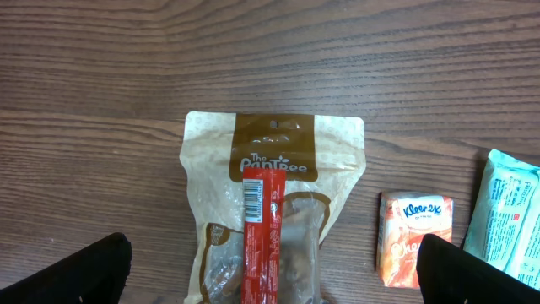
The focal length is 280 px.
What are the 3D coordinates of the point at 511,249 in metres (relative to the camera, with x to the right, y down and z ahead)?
(0.196, 0.079, 0.221)

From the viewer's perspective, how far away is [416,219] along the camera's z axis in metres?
0.217

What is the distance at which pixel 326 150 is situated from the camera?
229 mm

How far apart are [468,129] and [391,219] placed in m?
0.109

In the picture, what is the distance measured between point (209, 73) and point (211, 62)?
0.41 inches

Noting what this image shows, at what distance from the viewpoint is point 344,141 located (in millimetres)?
237

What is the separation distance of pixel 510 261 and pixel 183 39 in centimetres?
33.3

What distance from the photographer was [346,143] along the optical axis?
0.772 ft

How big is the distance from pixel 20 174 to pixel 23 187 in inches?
0.47

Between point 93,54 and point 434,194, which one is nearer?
point 434,194

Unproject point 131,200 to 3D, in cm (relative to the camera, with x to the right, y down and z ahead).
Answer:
(-12.8, 4.4, 24.9)

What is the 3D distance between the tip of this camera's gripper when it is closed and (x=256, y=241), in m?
0.118

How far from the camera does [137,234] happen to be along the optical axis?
0.821ft

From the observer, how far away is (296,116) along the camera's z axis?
24.1cm

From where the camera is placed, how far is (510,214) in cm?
21.6

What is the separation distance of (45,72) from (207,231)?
20.6cm

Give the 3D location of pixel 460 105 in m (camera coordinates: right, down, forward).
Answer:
(0.165, -0.042, 0.238)

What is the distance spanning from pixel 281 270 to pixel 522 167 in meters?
0.207

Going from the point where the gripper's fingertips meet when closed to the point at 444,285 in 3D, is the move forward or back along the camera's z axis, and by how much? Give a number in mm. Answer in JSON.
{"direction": "back", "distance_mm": 19}

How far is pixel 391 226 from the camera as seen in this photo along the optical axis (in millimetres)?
219

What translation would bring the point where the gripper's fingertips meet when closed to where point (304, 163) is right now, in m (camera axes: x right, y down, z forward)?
(0.028, -0.025, 0.129)

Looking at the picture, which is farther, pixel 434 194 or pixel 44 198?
pixel 44 198

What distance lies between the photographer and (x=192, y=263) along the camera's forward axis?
0.250 metres

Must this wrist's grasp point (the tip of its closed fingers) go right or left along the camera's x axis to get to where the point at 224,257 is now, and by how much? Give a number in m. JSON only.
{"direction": "left", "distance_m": 0.040}
